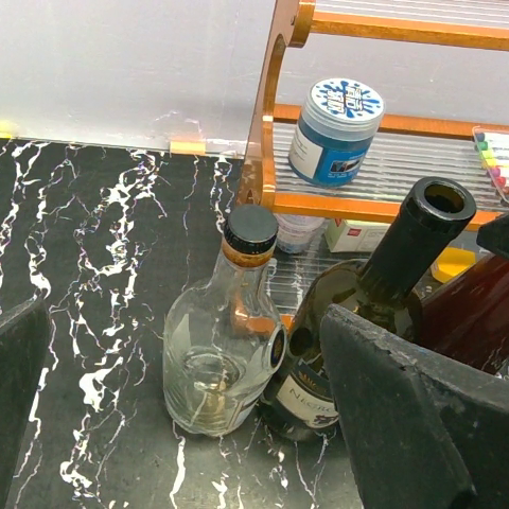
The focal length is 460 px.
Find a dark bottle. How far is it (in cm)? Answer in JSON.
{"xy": [364, 285], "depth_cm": 26.5}
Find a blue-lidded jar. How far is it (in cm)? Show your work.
Location: (341, 111)
Edge pixels: (310, 181), (356, 82)
Size in the image = sqrt((356 - 310)**2 + (181 - 82)**2) = 109 px
Real size ~ 8.9 cm
Distance from the camera = focal length * real size / size in the image = 460 * 8.9 / 109 = 37.6 cm
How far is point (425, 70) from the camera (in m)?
0.565
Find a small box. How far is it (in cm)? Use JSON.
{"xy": [351, 235], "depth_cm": 50.7}
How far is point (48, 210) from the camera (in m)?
0.571
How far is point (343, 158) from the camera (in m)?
0.379
